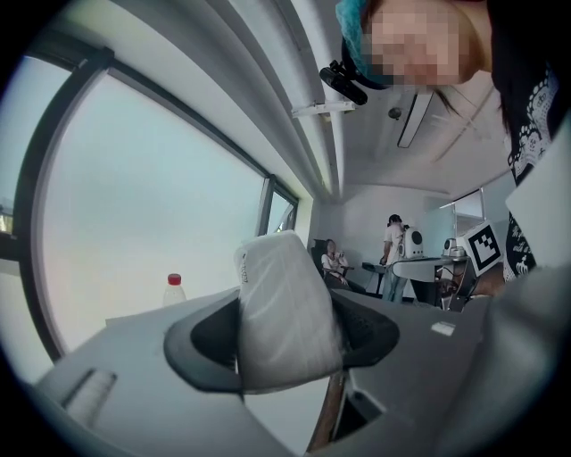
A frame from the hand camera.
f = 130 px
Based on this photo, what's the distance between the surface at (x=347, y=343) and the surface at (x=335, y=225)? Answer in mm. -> 3069 millimeters.
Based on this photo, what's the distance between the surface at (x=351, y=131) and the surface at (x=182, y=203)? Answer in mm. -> 3043 millimeters.
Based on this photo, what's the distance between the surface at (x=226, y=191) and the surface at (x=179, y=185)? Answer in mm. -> 390 millimeters.
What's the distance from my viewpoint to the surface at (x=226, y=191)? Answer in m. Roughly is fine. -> 1.03 meters.
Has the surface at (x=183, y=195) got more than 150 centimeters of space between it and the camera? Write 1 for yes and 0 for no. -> 0
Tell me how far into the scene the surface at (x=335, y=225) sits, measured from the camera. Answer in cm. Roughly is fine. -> 295 centimeters.
